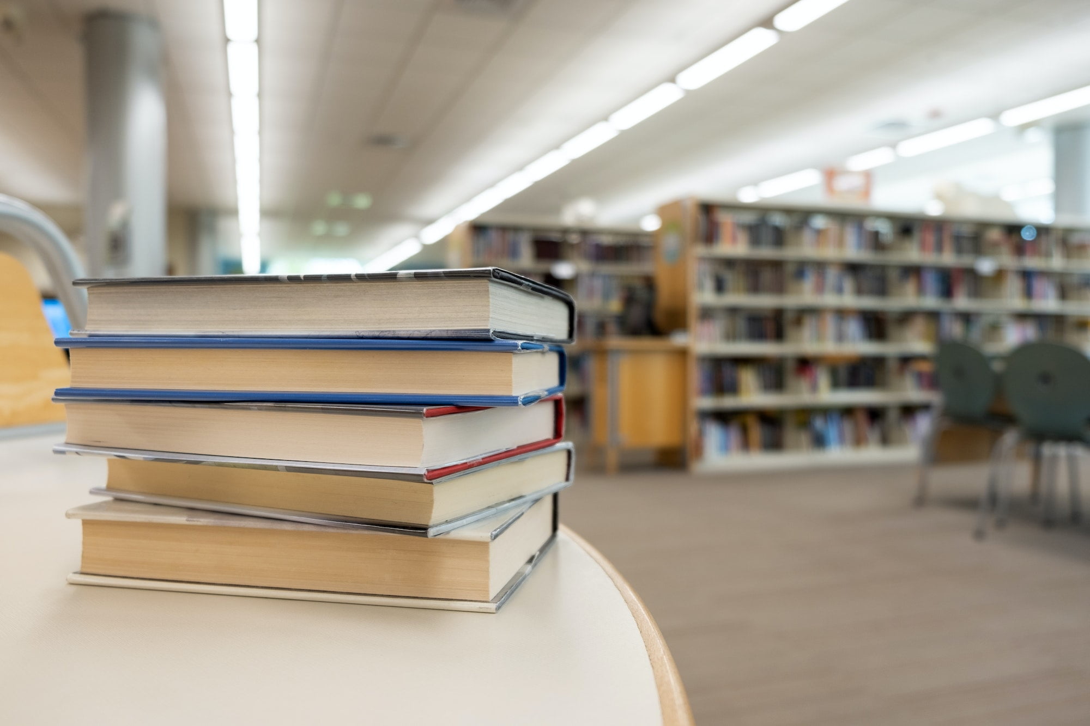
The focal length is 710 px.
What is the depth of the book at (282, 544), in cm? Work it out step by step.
Edge pixels: (82, 554), (541, 551)
Physical size ≈ 27.0 cm
Size in pixels = √((541 − 82)² + (554 − 551)²) = 459 px
Distance = focal length × physical size ÷ size in pixels = 710 × 27.0 ÷ 459 = 41.8 cm
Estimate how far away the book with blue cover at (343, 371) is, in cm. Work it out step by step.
Edge pixels: (70, 371), (565, 371)
Physical size ≈ 29.1 cm
Size in pixels = 565 − 70 = 495 px
Distance = focal length × physical size ÷ size in pixels = 710 × 29.1 ÷ 495 = 41.7 cm
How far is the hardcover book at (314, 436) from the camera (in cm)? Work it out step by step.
Edge pixels: (66, 433), (561, 429)
Physical size ≈ 29.0 cm
Size in pixels = √((561 − 66)² + (433 − 429)²) = 495 px
Distance = focal length × physical size ÷ size in pixels = 710 × 29.0 ÷ 495 = 41.6 cm
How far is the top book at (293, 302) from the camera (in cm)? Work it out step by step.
Edge pixels: (88, 299), (574, 305)
Physical size ≈ 29.0 cm
Size in pixels = √((574 − 88)² + (305 − 299)²) = 486 px
Distance = focal length × physical size ÷ size in pixels = 710 × 29.0 ÷ 486 = 42.4 cm
